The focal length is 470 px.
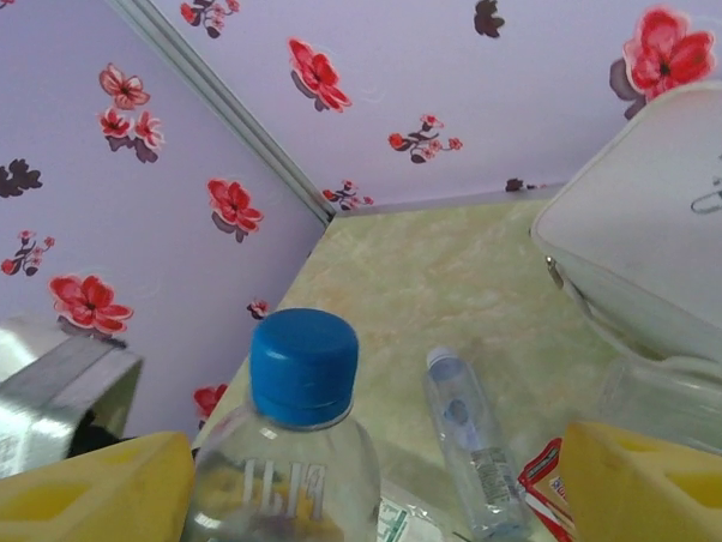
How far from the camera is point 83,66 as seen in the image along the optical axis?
2.144 feet

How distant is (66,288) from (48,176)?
15.3cm

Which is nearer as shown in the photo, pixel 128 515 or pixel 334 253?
pixel 128 515

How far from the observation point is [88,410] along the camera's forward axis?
14.0 cm

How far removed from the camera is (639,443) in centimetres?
7.8

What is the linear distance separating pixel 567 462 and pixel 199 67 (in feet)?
2.643

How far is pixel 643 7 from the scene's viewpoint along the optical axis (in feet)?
1.313

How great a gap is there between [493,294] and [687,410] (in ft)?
0.816

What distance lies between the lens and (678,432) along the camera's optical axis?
30.0 cm

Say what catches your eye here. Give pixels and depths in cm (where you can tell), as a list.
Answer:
- blue cap (304, 365): 12.3 cm
- clear tub (669, 404)

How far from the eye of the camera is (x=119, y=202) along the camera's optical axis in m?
0.691

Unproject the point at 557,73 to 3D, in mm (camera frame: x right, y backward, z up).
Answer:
(207, -485, 208)

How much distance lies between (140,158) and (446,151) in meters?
0.459

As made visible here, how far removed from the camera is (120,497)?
0.229 feet

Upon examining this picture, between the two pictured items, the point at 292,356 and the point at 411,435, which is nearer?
the point at 292,356

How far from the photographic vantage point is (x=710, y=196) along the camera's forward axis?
0.343m

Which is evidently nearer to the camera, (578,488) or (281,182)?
(578,488)

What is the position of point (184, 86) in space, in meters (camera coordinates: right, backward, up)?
(-0.285, -0.750, 0.297)
